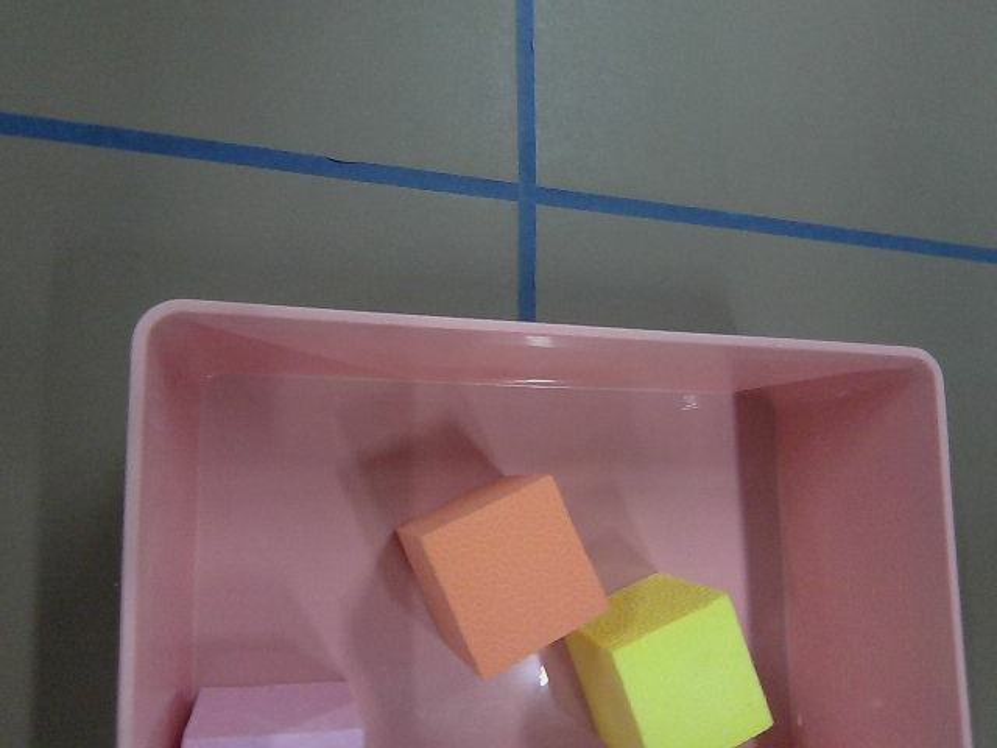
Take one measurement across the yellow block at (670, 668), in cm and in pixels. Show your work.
Actual size: about 7.9 cm
Endpoints: (587, 698), (743, 643)
Size in the image = sqrt((743 - 587)^2 + (698 - 643)^2) = 165 px
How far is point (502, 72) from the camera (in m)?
0.388
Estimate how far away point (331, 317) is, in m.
0.245
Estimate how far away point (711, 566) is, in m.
0.388
